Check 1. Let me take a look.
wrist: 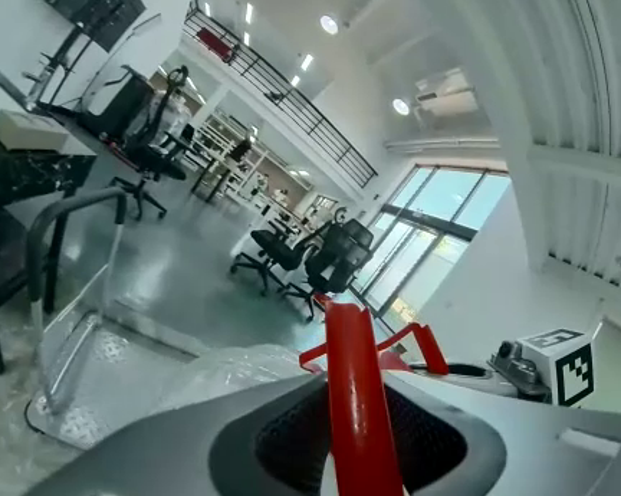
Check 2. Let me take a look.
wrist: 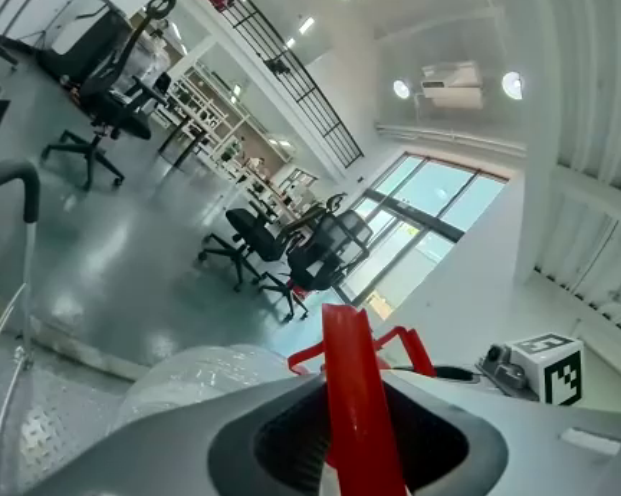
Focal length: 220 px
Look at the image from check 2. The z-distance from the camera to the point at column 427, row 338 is 9.2 ft.
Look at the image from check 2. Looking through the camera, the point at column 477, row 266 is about 9.1 ft away.
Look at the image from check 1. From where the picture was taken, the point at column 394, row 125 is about 20.9 ft away.
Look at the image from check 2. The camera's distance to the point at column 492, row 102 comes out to 10.4 ft.
